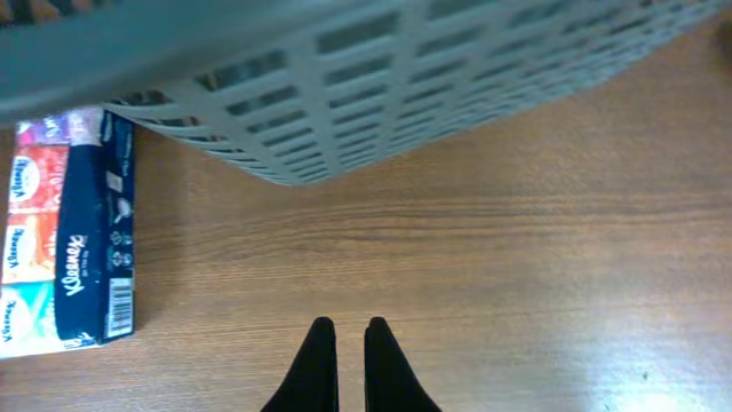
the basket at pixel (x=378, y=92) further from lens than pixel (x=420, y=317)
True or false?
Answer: False
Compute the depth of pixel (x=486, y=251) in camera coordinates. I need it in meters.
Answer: 0.334 meters
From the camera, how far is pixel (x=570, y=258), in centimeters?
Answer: 33.2 centimeters
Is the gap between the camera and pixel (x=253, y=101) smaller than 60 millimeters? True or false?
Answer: False
